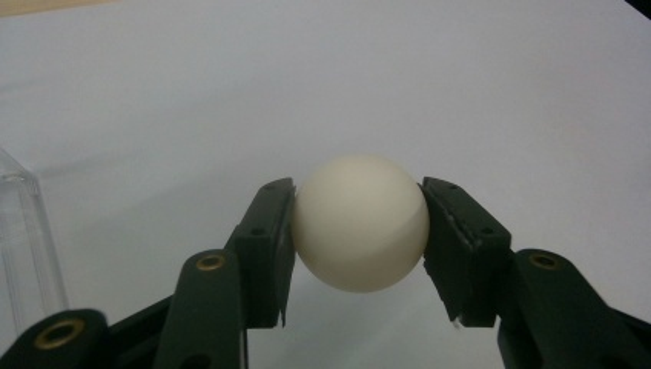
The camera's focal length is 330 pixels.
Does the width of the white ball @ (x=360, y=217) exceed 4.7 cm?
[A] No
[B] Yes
A
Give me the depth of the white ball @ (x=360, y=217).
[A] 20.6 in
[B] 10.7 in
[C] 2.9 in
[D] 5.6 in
C
